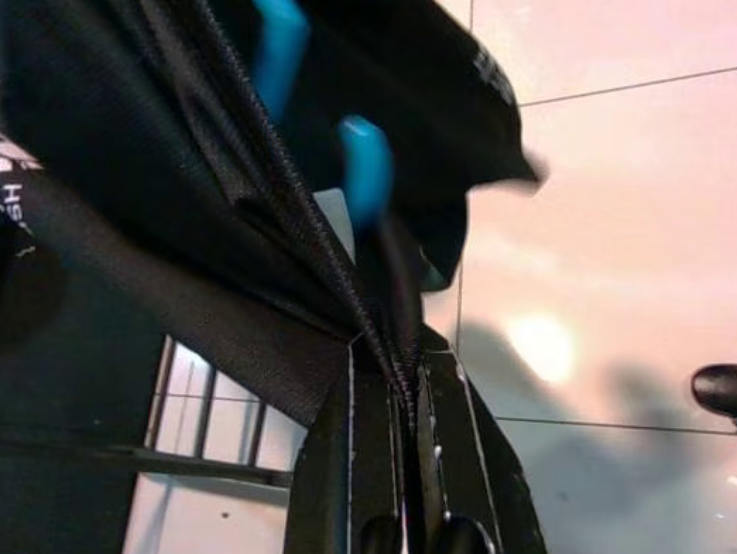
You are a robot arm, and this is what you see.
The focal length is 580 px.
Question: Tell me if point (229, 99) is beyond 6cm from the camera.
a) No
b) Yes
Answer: b)

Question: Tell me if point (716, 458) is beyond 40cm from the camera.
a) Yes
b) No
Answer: a)

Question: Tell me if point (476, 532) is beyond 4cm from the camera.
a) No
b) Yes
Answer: b)

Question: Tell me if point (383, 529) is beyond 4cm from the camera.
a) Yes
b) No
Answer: a)

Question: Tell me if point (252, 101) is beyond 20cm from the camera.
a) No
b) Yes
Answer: a)

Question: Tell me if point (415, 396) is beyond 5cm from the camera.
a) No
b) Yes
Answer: b)

